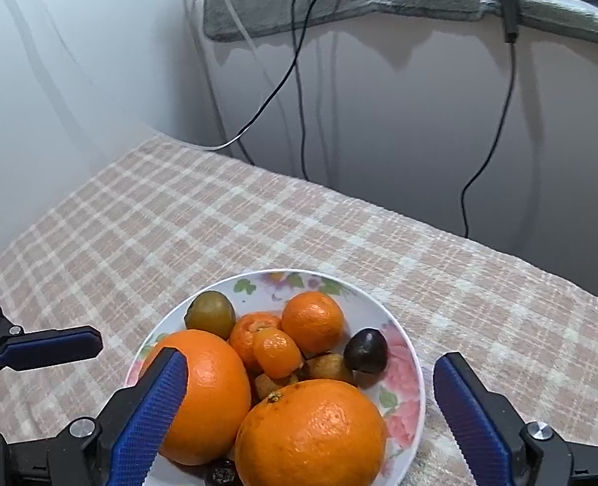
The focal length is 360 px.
Which is further off, the surface at (242, 241) or the surface at (437, 456)? -> the surface at (242, 241)
So how far away from us is the surface at (525, 132) in this picture? Measure in centimetres. -> 32.0 centimetres
dist the surface at (242, 241) to the surface at (494, 472)? Measure in centimetres. -> 28.7 centimetres
Quick check: how far is the surface at (437, 456) from the surface at (390, 127)? Measure in centimetres. -> 38.1 centimetres
Estimate the distance between the camera and the surface at (192, 289). Measure in centimetres. -> 29.6 centimetres
Does the gap between the lens and the surface at (494, 472) exceed 10 centimetres? (Y/N) -> N
Can you tell me which is farther away, the surface at (477, 260) or the surface at (390, 127)? -> the surface at (390, 127)
